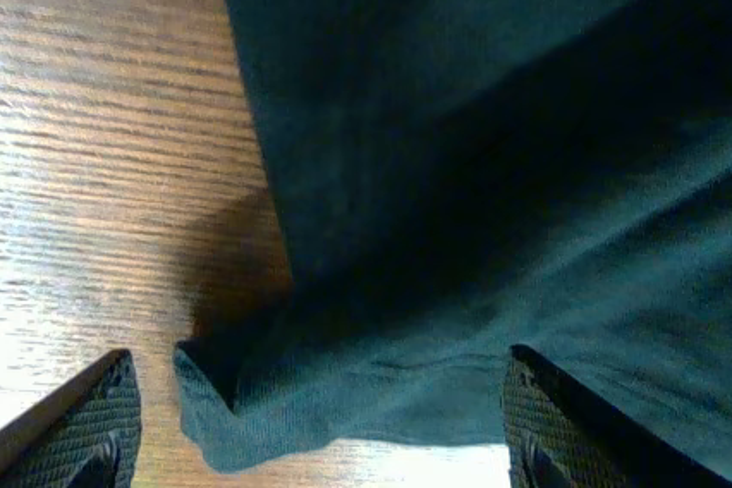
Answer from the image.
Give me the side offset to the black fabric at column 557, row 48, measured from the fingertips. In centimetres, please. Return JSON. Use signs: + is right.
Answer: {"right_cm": 3.5}
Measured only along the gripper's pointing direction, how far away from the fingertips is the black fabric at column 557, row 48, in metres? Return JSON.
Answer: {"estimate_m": 0.010}
